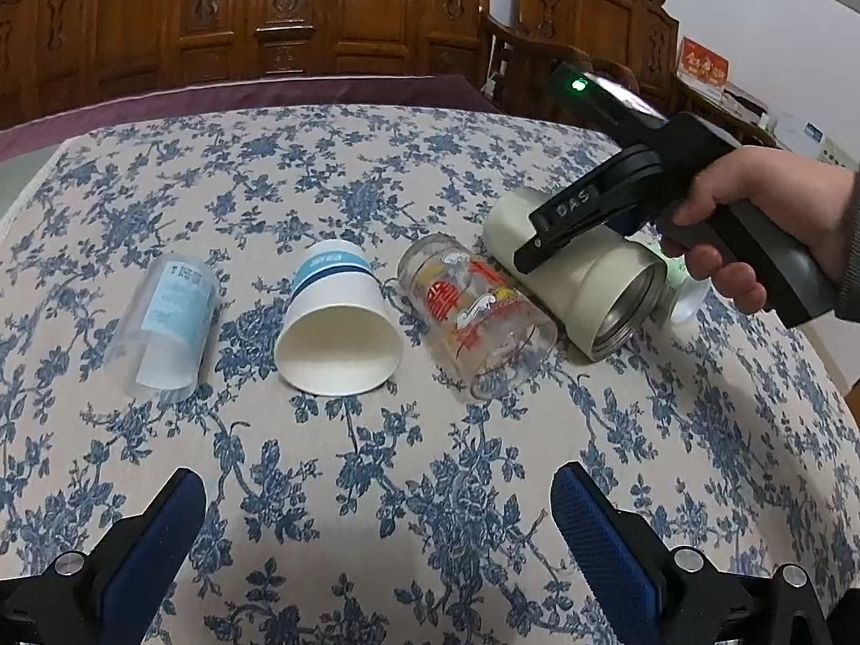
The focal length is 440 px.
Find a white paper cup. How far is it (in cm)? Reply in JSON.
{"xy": [338, 327], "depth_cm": 23.5}
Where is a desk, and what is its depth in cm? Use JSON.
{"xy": [381, 576], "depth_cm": 19.7}
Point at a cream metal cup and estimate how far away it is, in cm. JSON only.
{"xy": [584, 284], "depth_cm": 26.4}
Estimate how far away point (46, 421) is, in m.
0.224
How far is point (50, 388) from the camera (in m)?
0.240
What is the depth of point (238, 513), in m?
0.210
